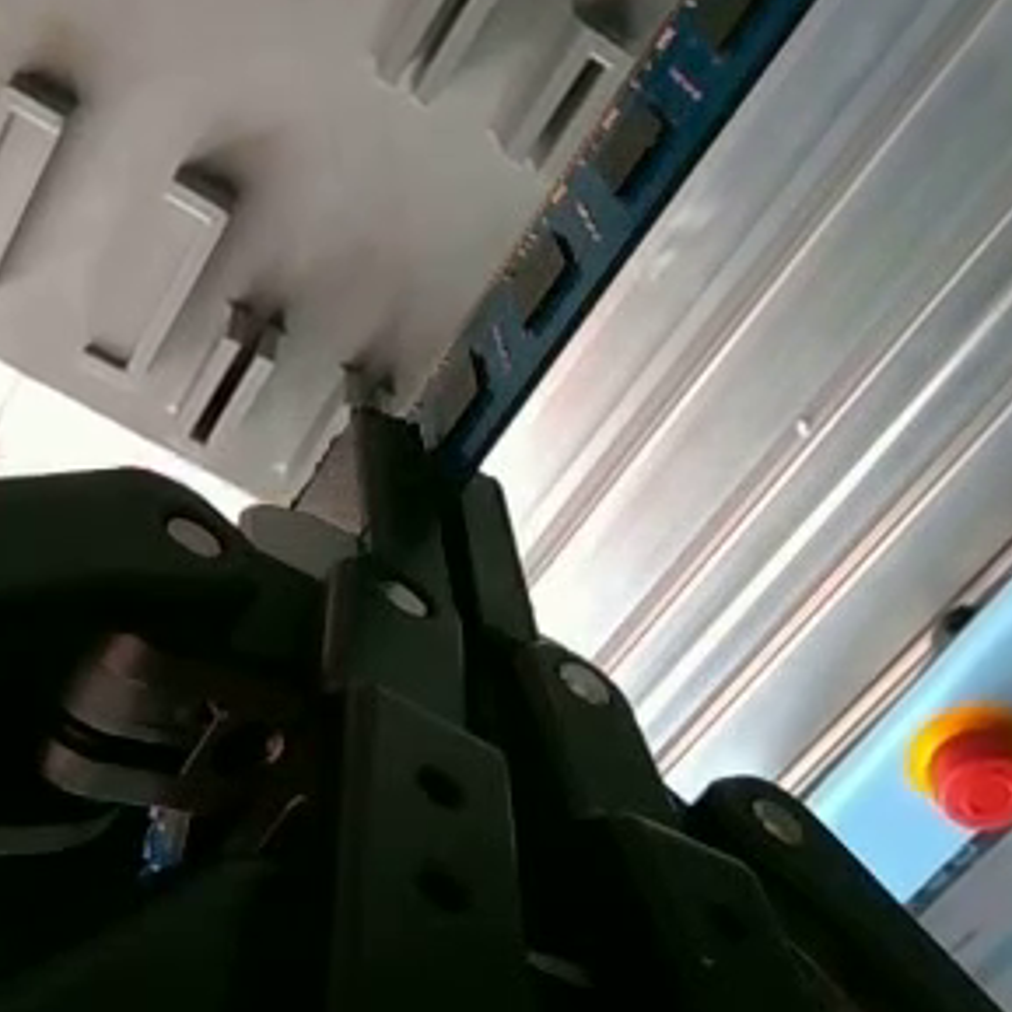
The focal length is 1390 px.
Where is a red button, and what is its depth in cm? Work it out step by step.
Pixel: (982, 772)
Edge pixels: (961, 733), (1008, 827)
Size in the image = √((1008 - 961)² + (827 - 733)²) = 105 px
True size ≈ 3.0 cm
Depth = focal length · true size / size in the image = 1390 · 3.0 / 105 = 39.7 cm
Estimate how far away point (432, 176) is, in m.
0.362
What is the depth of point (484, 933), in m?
0.087
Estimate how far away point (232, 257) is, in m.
0.375
